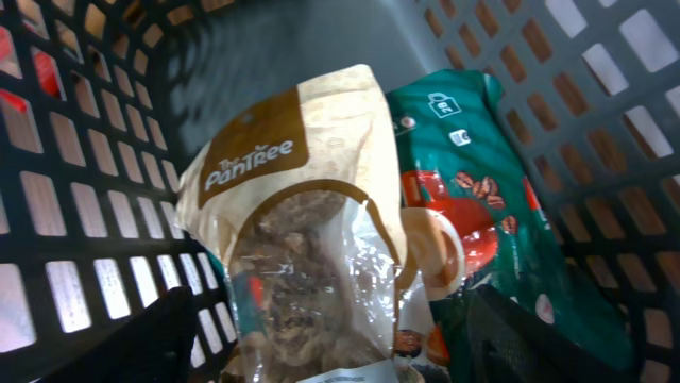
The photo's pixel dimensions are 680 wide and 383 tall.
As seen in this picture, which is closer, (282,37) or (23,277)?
(23,277)

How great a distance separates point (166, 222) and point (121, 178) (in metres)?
0.04

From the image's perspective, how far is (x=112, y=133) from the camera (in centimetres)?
19.4

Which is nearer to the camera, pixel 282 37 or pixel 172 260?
pixel 172 260

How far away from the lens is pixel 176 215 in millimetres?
216

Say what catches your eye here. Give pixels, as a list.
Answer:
- cream PanTree snack packet (298, 234)
- green coffee packet (466, 182)

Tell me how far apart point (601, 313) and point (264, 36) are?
30.6 centimetres

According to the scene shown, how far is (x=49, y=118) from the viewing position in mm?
153

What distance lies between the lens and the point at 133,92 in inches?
9.26

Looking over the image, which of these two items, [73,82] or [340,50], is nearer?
[73,82]

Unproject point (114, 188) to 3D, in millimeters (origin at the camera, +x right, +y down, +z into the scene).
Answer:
(-115, -1, 177)

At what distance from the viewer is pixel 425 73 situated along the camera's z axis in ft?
0.95

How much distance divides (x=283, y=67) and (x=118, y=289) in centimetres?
20.6

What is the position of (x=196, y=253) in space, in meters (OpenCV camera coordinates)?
(-0.092, 0.041, 0.223)

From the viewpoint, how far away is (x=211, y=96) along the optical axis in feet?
0.92

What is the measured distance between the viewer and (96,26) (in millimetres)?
214

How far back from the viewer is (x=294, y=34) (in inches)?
11.44

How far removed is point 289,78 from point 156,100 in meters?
0.10
